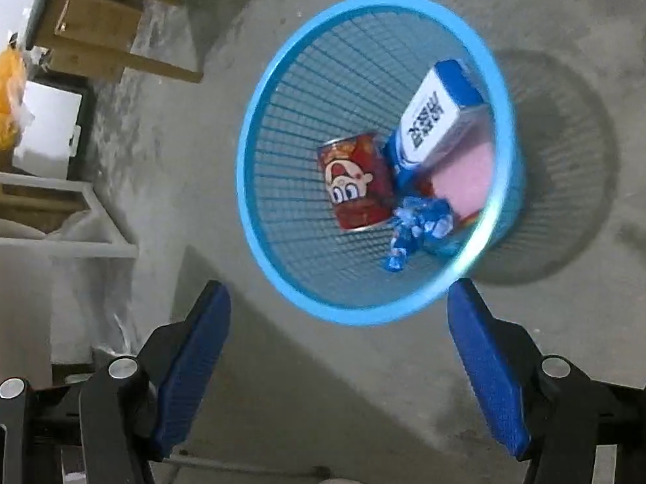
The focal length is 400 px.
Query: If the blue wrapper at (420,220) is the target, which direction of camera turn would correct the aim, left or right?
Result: Right
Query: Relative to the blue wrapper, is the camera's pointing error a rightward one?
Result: No
